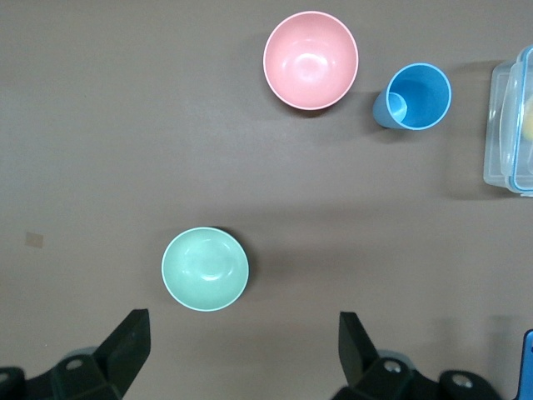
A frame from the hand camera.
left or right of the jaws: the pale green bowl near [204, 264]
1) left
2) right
1
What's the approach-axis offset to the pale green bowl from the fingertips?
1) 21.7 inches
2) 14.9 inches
2
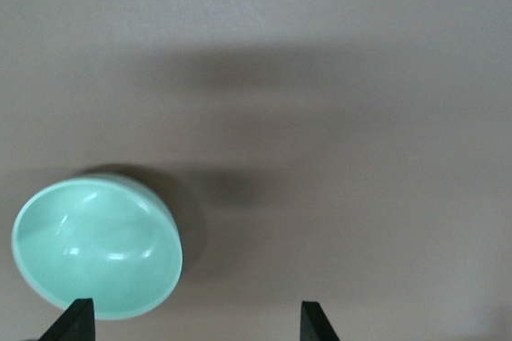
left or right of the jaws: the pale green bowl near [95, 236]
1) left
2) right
1
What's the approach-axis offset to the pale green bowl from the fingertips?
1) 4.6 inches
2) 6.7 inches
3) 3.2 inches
2
